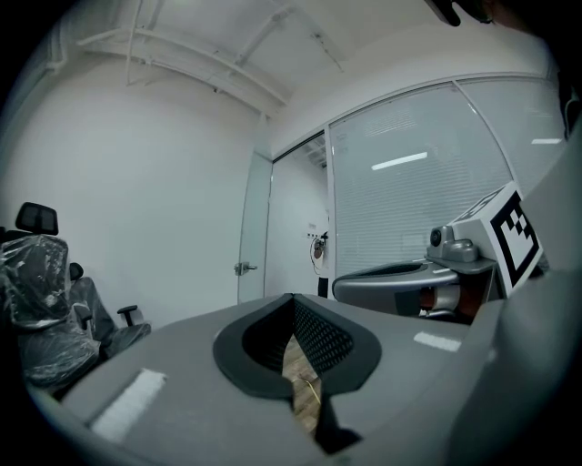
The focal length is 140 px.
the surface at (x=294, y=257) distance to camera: 48.1 inches
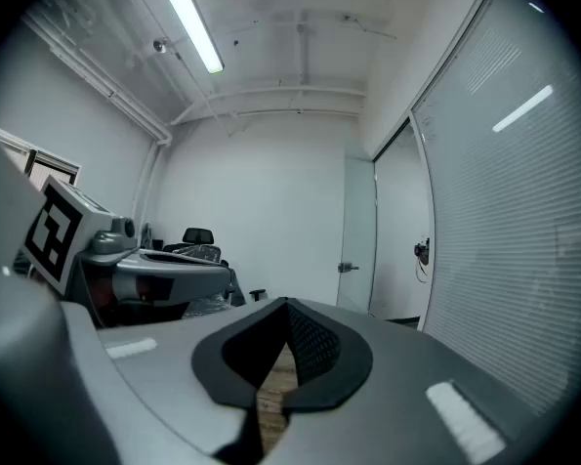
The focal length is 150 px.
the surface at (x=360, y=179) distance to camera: 62.0 inches
